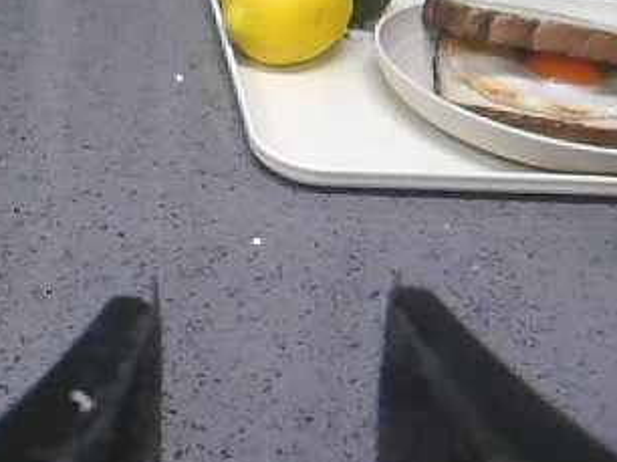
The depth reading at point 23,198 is 41.3 centimetres.
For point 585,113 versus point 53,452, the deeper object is point 585,113.
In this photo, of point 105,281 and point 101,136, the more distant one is point 101,136.
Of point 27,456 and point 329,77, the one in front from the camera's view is point 27,456.
